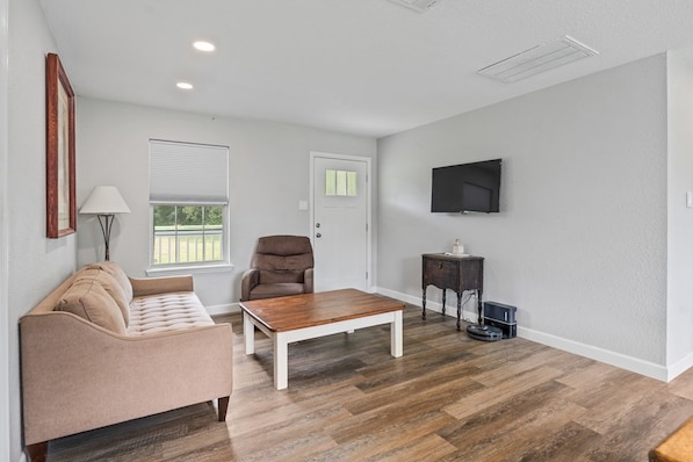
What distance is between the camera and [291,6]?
6.99ft

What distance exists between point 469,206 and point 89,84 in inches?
152

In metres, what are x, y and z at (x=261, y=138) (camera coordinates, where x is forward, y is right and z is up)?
(4.69, -1.07, 1.17)

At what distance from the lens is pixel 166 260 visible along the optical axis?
426cm

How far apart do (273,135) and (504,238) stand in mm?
3055

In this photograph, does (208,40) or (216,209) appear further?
(216,209)

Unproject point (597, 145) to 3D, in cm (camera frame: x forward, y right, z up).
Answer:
(300, 207, 70)

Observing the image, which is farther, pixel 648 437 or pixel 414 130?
pixel 414 130

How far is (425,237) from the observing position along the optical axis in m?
4.78

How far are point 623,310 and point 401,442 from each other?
7.11 feet

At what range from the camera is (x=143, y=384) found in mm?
1884

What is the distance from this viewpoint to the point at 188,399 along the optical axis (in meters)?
2.00

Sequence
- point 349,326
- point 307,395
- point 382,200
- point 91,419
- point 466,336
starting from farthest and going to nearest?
point 382,200 > point 466,336 > point 349,326 > point 307,395 > point 91,419

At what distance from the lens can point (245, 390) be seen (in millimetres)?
2516

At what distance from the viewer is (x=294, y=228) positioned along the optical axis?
4972mm

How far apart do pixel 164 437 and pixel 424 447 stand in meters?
1.38

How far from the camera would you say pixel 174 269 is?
4.22 metres

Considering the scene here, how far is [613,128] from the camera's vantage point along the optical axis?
290 cm

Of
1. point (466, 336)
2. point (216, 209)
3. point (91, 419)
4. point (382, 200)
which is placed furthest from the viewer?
point (382, 200)

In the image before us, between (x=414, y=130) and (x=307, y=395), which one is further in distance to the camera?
(x=414, y=130)

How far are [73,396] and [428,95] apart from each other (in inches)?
139

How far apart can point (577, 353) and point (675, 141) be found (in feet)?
5.98

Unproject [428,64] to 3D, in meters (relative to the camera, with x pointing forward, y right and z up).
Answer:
(2.90, 0.65, 1.32)
